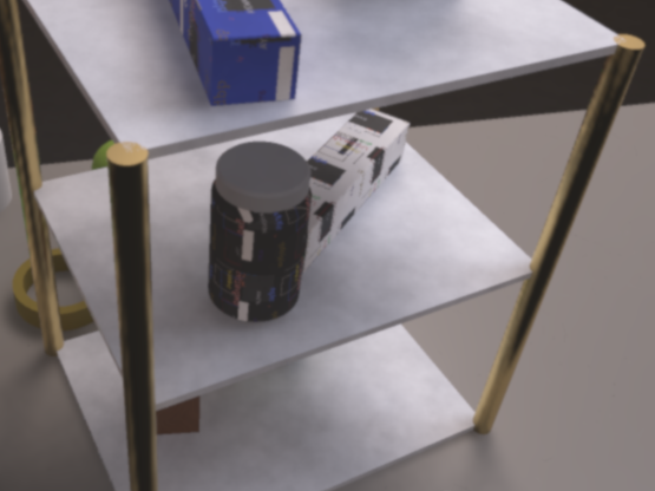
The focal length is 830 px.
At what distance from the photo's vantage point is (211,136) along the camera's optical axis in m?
0.397

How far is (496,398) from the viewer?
73.0cm

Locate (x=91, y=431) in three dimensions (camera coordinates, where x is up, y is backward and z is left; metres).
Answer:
(-0.160, -0.706, 0.203)

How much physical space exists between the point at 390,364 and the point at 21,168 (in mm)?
385

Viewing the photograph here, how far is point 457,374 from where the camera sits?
815 millimetres

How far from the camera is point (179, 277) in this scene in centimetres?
59.0

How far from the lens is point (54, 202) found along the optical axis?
0.637m

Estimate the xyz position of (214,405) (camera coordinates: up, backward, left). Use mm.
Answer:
(-143, -743, 102)

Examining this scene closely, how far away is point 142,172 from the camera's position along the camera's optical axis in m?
0.378

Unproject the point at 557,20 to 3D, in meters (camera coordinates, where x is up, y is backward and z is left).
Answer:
(0.142, -0.535, -0.145)

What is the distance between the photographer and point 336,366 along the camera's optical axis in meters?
0.795

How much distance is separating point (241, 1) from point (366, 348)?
1.511ft

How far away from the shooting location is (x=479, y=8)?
0.536 m

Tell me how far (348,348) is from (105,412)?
239mm

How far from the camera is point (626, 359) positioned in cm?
85.8
